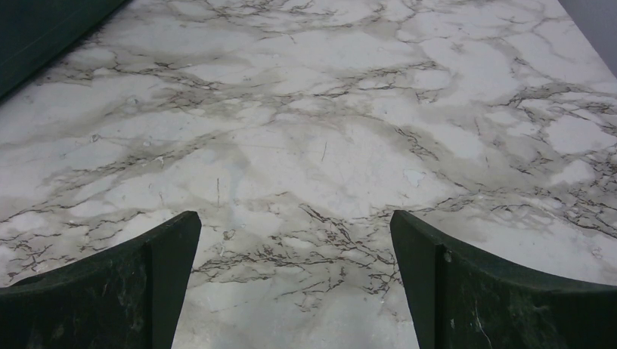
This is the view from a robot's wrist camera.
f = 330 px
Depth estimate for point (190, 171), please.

Looks like 23.6 cm.

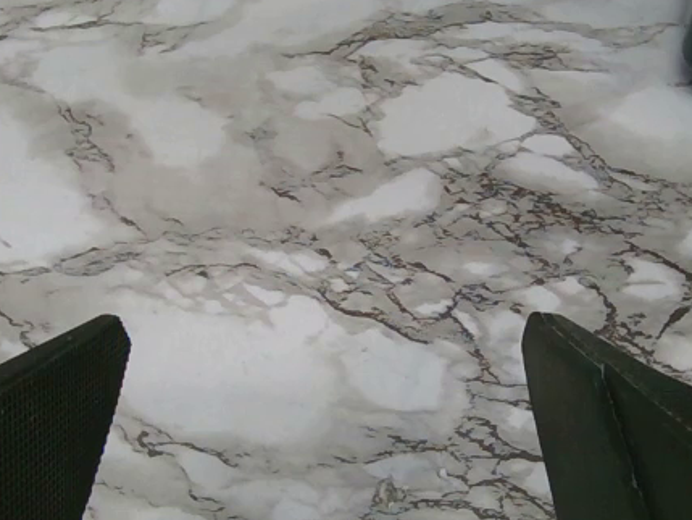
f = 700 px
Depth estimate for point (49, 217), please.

Looks like 24.7 cm.

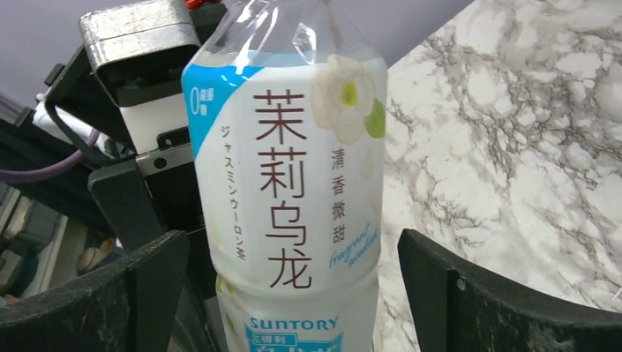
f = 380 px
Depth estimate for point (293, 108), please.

Looks like 8.6 cm.

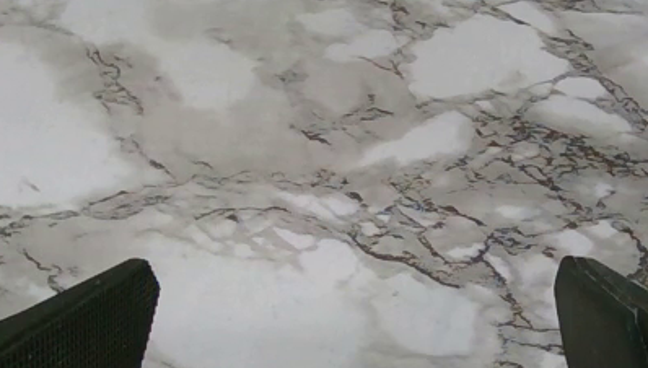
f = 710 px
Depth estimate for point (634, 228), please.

Looks like 21.4 cm.

